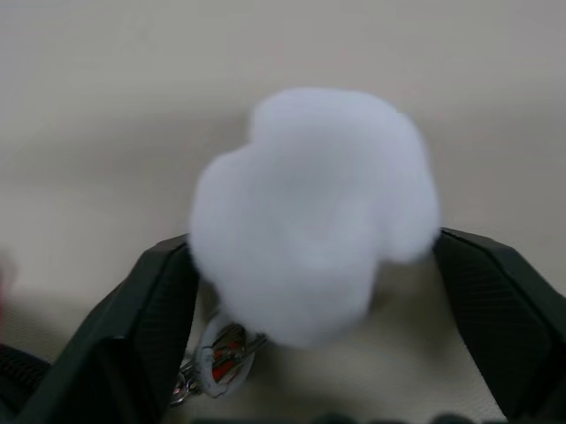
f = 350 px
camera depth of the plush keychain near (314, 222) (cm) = 7.2
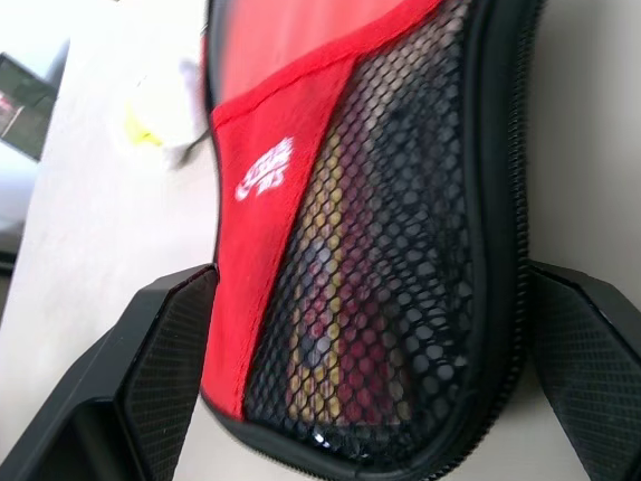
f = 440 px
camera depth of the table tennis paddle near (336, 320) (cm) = 10.6
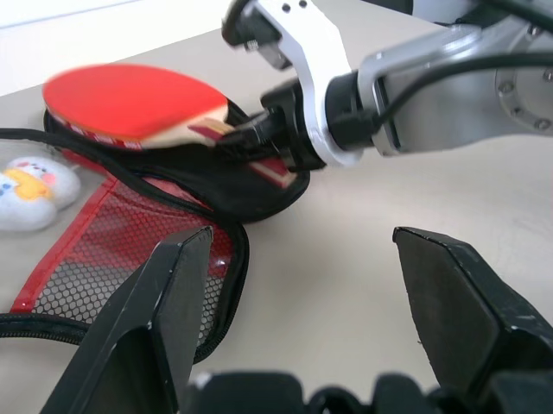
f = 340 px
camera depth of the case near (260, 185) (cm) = 28.3
